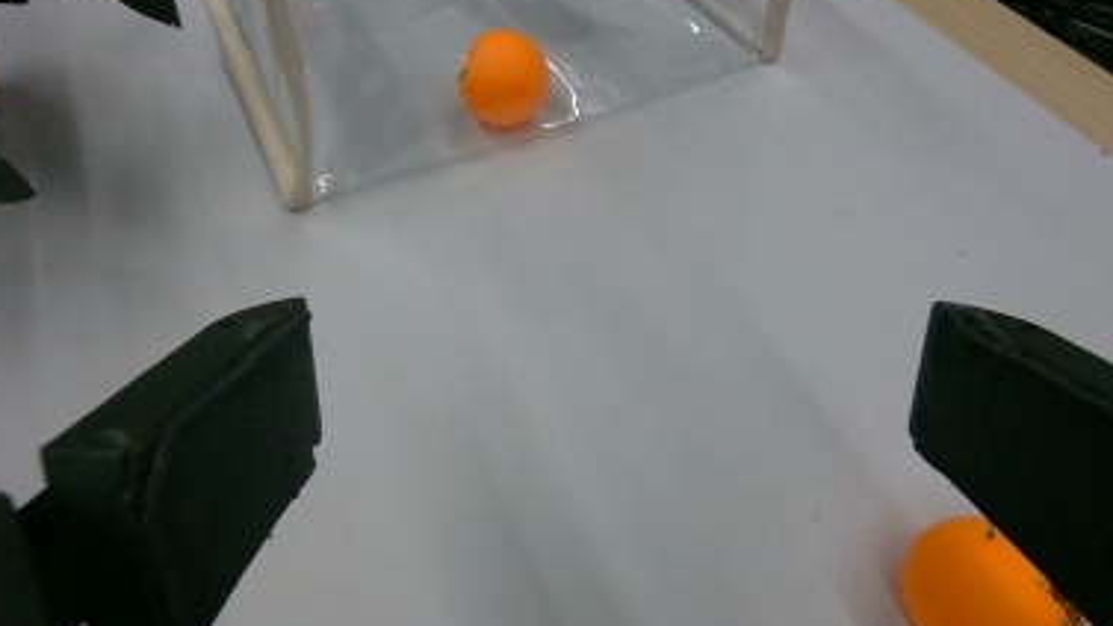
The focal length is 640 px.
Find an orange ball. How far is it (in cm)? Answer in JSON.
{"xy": [503, 84], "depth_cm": 26.2}
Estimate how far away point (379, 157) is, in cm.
27.6
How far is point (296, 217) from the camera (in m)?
0.256
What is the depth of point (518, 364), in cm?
22.2
